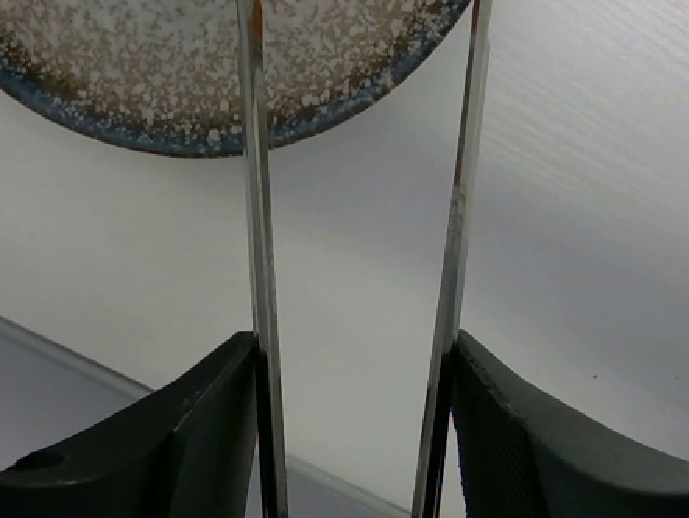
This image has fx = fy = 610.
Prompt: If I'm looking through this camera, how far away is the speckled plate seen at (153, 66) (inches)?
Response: ~11.0 inches

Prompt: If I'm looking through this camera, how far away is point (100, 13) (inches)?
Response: ~10.7 inches

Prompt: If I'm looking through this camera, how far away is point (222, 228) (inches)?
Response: ~12.9 inches

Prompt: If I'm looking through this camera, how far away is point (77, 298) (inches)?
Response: ~14.6 inches

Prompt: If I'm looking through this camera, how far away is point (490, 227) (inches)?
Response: ~11.9 inches

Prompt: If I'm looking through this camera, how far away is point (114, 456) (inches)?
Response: ~3.0 inches

